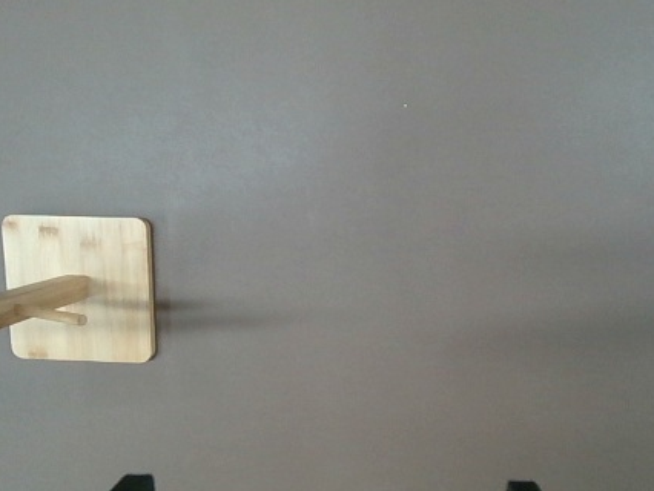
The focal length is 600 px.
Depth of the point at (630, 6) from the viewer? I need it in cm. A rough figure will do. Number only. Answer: 59
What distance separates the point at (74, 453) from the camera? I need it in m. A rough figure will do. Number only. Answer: 0.70
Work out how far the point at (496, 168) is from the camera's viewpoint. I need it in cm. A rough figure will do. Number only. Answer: 61
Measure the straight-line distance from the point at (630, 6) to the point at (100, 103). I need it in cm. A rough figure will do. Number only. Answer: 55
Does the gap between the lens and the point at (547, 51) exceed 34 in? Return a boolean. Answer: false
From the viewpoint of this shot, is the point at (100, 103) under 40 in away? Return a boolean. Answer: true
